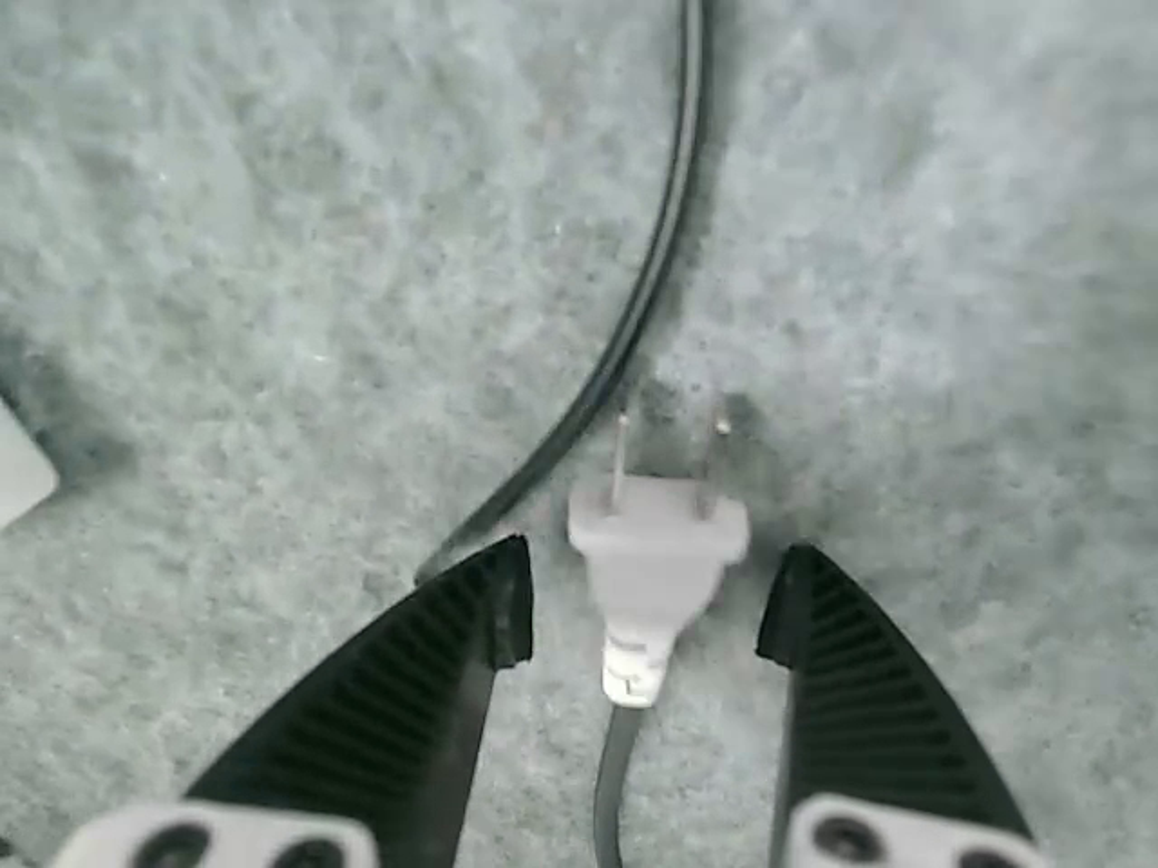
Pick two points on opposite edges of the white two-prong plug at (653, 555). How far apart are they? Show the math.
True span ≈ 2.2 cm
Edges: (589, 569), (748, 535)
Span in pixels = √((748 - 589)² + (569 - 535)²) = 163 px
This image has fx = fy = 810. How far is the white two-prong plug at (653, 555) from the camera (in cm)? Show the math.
Depth = focal length · true span / span in pixels = 810 · 2.2 / 163 = 10.9 cm
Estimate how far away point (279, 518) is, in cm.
13.0
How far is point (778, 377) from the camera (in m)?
0.11
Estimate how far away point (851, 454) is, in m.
0.11
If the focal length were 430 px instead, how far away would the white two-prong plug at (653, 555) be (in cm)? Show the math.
Depth = focal length · true span / span in pixels = 430 · 2.2 / 163 = 5.8 cm
